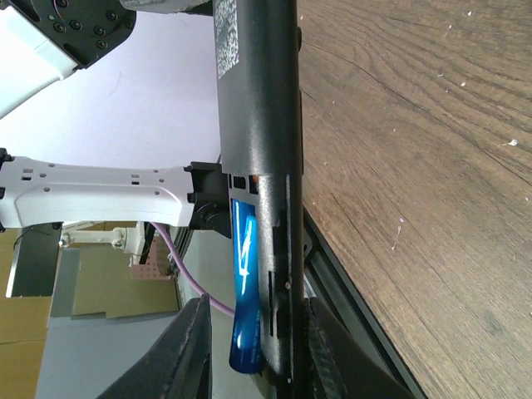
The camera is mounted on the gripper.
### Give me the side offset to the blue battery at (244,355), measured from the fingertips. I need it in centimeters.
0.7 to the left

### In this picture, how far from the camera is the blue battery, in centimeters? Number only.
8.8

